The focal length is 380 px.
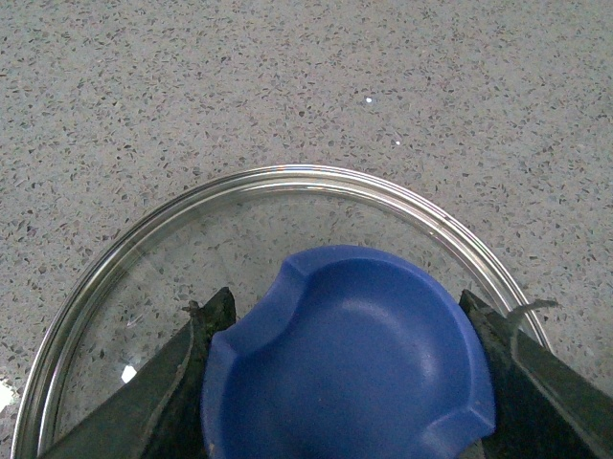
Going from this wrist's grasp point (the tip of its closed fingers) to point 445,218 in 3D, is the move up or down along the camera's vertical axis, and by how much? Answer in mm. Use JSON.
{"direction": "up", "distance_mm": 25}

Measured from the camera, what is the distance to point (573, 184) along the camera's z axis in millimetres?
173

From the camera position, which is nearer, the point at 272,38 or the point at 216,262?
the point at 216,262

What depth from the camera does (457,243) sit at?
0.474ft

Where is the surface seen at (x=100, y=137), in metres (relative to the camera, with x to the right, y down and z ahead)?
(-0.087, -0.042, 0.161)

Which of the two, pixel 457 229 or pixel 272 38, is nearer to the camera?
pixel 457 229

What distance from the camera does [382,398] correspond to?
78 mm

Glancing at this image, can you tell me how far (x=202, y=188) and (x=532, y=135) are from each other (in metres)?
0.156

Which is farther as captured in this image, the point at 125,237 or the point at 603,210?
the point at 603,210

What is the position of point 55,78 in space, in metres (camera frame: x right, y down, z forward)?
(-0.114, -0.071, 0.172)

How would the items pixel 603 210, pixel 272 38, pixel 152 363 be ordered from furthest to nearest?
pixel 272 38
pixel 603 210
pixel 152 363

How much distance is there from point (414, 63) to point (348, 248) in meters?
0.150

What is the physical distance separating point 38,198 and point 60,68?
0.070 meters

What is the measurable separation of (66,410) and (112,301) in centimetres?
3.5

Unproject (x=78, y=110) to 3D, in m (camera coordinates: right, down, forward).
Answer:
(-0.100, -0.055, 0.166)

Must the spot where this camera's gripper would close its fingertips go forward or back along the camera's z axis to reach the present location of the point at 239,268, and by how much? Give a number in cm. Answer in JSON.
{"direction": "forward", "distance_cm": 3.9}

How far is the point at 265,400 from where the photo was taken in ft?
0.246

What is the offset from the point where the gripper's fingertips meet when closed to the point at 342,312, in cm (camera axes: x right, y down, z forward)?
(-0.2, -0.1, -1.7)

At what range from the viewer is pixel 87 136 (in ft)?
0.526

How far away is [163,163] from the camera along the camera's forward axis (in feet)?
0.518

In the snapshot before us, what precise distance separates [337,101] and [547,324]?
12.9 cm

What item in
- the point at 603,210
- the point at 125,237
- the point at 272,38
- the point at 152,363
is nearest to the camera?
the point at 152,363

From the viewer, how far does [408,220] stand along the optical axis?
0.152 m

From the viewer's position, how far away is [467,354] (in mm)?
77

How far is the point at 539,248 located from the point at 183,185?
0.148 meters

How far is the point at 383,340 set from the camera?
0.270ft

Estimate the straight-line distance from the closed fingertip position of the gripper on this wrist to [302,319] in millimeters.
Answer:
23
